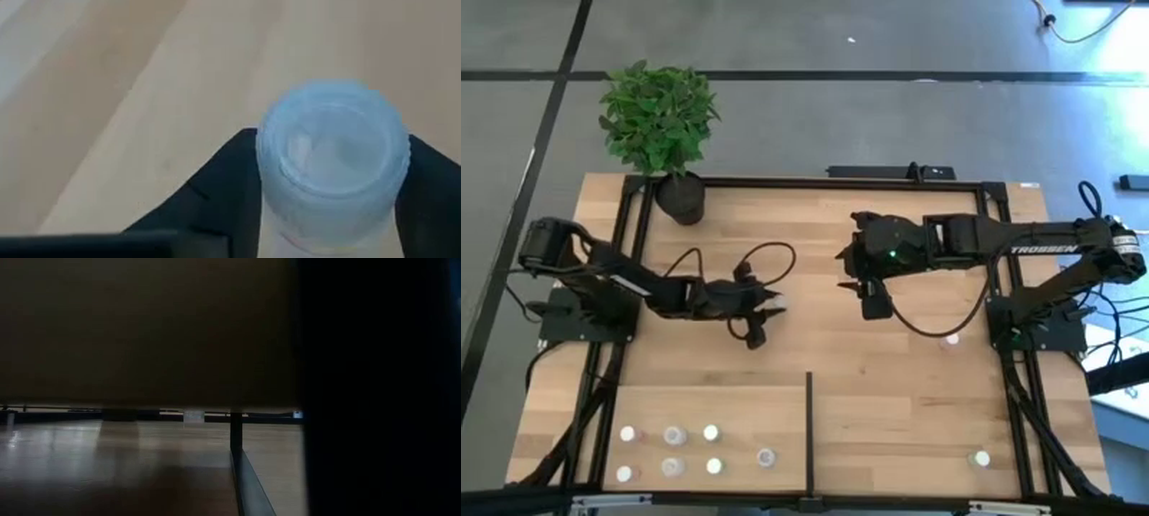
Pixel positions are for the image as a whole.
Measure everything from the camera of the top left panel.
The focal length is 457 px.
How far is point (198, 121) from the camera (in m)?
0.184
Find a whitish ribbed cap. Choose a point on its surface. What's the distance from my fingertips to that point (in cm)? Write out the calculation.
Where the fingertips would meet: pixel (335, 156), depth ≈ 11.0 cm
Whitish ribbed cap: pixel (330, 164), depth ≈ 9.1 cm
Ahead = object depth − fingertip depth = 9.1 − 11.0 = -1.9 cm
Right of the fingertips ≈ -0.3 cm
Down from the fingertips ≈ -0.2 cm
Distance = √(ahead² + right² + down²) = √((-1.9)² + (-0.3)² + (-0.2)²) = 1.9 cm
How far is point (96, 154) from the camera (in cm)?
17.5
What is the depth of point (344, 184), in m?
0.089
